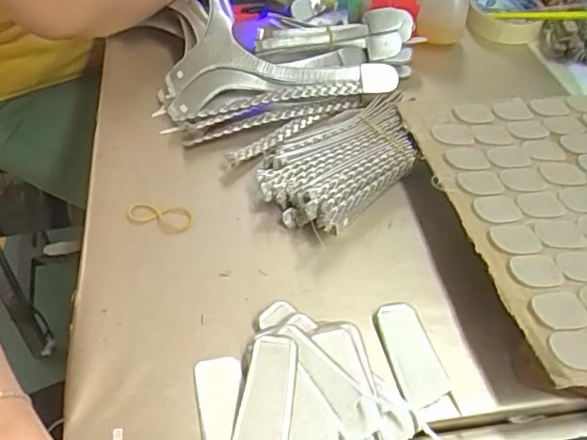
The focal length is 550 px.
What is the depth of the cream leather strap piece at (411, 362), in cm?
35.5
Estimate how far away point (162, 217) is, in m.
0.420
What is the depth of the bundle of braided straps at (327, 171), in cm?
45.4
